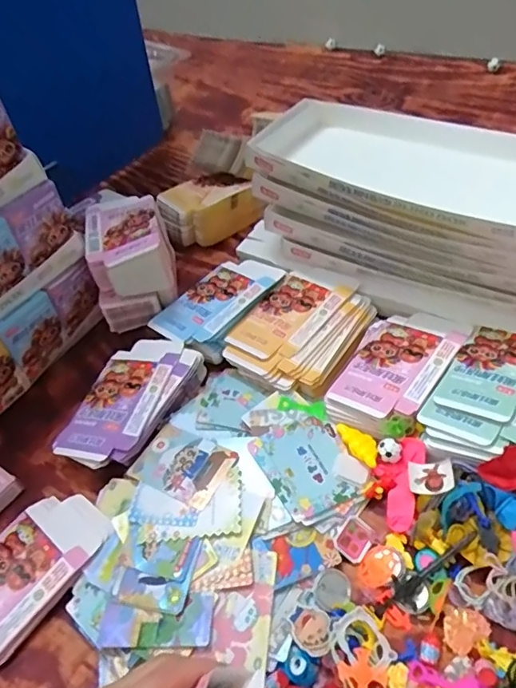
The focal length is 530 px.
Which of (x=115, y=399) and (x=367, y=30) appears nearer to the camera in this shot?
(x=115, y=399)

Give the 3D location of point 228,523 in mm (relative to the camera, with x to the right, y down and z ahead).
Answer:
(-24, 149, 436)

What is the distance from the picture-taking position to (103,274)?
58.1 cm

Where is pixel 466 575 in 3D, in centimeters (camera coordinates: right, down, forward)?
(16.2, 18.0, 40.9)

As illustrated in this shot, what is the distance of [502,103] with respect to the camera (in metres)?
0.898

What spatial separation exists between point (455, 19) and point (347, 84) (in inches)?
20.79

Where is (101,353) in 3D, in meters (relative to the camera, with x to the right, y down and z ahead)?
(-0.180, 0.011, 0.605)

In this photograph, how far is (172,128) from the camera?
97.7 cm

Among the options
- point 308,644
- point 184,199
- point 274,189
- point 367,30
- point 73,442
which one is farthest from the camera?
point 367,30

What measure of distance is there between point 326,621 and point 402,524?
0.321 ft

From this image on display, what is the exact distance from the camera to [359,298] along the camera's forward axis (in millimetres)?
585

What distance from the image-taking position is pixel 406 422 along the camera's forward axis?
47.2 centimetres

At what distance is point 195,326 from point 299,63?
850 mm

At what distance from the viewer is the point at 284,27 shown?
1.218 metres

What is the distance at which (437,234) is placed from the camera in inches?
20.04

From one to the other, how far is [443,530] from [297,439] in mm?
144

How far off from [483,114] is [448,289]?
487 mm

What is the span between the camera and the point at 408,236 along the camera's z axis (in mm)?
533

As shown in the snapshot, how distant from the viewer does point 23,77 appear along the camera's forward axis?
0.582 m

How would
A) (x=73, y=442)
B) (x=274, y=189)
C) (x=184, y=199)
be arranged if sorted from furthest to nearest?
(x=184, y=199)
(x=274, y=189)
(x=73, y=442)

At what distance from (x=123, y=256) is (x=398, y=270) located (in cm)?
30.0

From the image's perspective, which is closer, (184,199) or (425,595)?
(425,595)

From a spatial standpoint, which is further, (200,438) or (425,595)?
(200,438)
